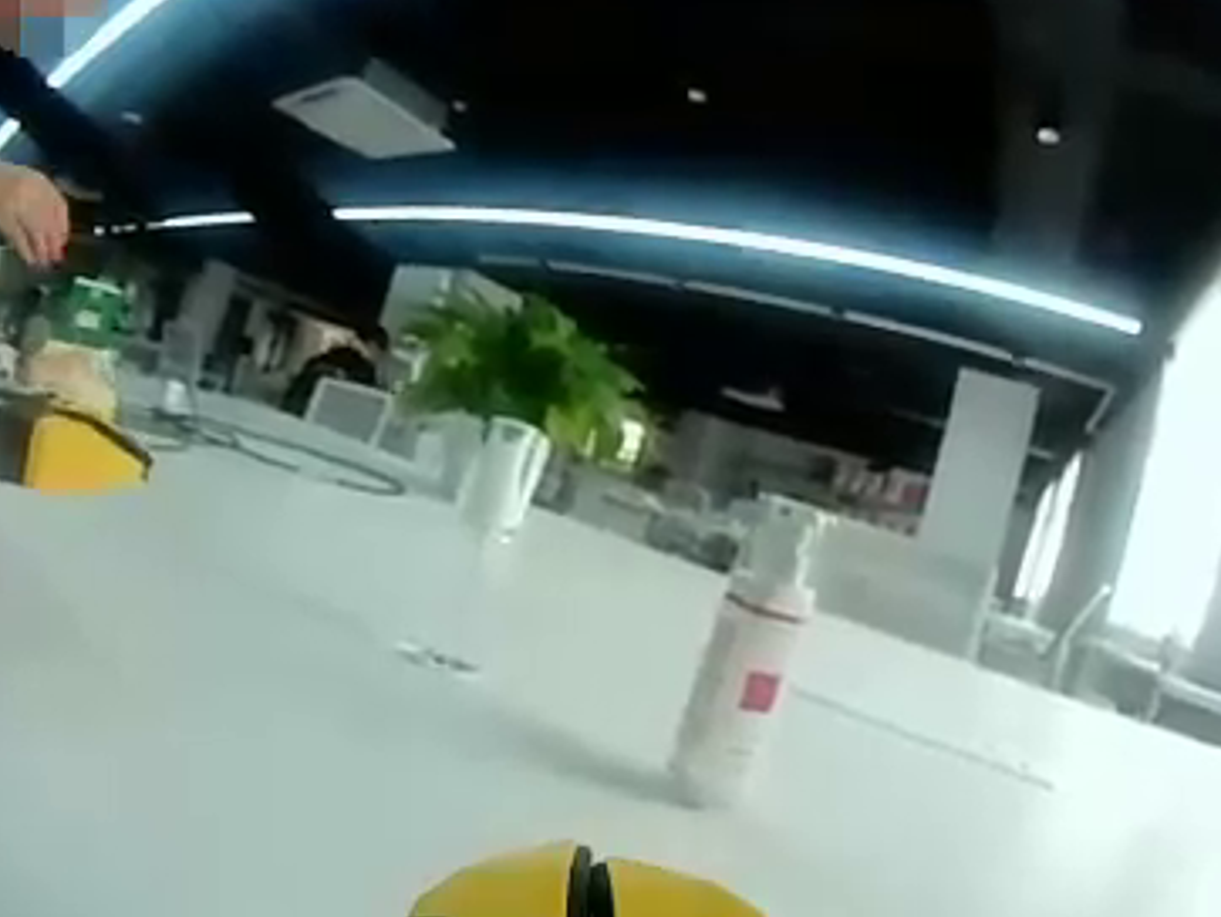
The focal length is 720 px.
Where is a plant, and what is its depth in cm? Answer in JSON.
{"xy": [517, 362], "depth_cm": 91.7}
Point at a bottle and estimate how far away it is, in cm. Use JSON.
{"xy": [740, 682], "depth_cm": 25.7}
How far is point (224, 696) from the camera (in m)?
0.22
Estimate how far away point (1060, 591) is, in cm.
430.3
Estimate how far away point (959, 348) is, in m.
4.72
